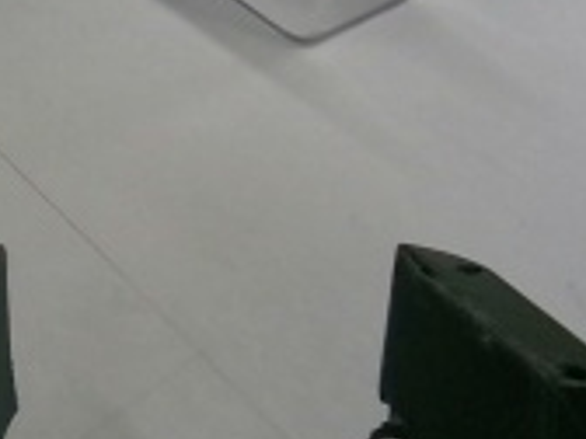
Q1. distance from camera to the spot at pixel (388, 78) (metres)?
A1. Estimated at 0.253 m.

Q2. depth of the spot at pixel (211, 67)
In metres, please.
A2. It's about 0.240 m away.

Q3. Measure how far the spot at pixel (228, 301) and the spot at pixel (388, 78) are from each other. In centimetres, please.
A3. Straight line: 10.4 cm.

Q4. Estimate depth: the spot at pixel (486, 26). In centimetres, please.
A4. It's roughly 28.2 cm from the lens.

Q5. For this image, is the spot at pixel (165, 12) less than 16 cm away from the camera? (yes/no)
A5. no

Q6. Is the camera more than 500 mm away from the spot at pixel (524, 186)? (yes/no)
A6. no

